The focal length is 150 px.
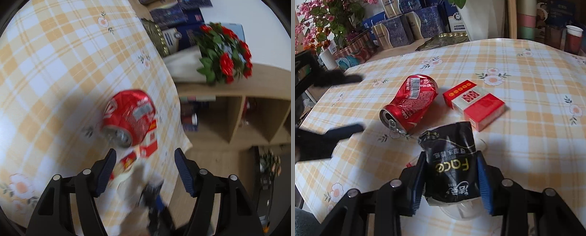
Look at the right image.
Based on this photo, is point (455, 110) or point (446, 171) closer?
point (446, 171)

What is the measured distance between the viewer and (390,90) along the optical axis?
34.2cm

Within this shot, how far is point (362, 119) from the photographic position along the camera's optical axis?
0.296 metres

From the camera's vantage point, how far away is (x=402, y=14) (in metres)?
0.581

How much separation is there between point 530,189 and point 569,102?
183mm

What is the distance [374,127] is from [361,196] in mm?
215

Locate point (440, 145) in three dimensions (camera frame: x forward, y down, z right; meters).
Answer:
(0.113, 0.021, 0.000)

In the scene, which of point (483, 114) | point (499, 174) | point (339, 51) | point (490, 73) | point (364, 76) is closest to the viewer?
point (499, 174)

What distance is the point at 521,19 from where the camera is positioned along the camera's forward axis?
0.327 meters

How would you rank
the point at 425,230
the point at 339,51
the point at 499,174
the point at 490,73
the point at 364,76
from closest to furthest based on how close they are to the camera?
the point at 499,174 → the point at 425,230 → the point at 490,73 → the point at 364,76 → the point at 339,51

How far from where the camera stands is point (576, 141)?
14.6 cm

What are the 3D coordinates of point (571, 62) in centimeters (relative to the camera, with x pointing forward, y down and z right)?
(26.8, -16.0, 36.4)

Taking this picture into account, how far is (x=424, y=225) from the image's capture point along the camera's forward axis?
0.448ft

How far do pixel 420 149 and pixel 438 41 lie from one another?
21.23 inches

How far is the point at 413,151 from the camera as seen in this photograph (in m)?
0.210

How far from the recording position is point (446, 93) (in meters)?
0.244

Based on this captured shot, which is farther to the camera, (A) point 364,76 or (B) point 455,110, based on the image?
(A) point 364,76

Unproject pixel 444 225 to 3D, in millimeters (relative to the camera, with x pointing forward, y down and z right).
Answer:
(133, 120, 2)

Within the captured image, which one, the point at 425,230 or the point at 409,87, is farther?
the point at 409,87

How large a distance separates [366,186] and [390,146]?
0.078m

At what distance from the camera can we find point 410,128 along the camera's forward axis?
8.26 inches

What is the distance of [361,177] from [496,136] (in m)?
0.217

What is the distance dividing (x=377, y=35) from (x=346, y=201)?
2.805ft
